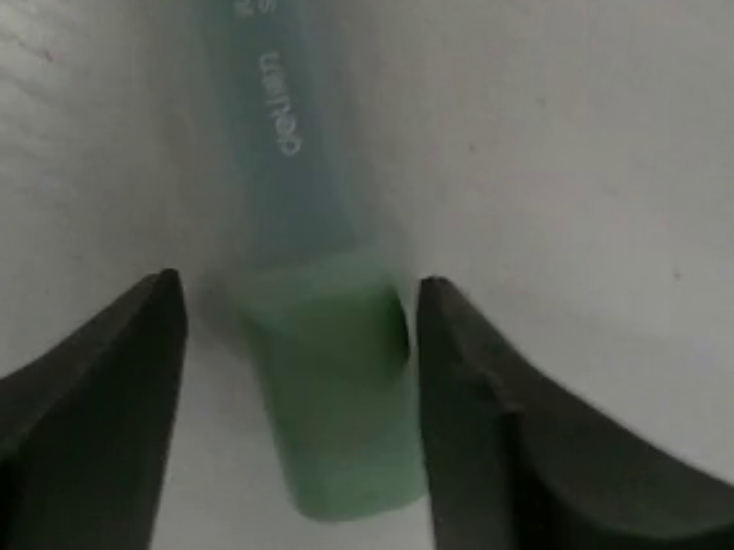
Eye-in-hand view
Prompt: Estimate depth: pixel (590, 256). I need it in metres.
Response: around 0.163 metres

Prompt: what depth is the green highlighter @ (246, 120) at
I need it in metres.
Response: around 0.140 metres

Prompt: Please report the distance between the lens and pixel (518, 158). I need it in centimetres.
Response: around 15.3 centimetres

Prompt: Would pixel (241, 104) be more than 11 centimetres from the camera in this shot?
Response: yes

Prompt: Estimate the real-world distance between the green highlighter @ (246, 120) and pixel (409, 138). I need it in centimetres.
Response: around 2.5 centimetres

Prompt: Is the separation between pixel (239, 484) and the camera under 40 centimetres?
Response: yes

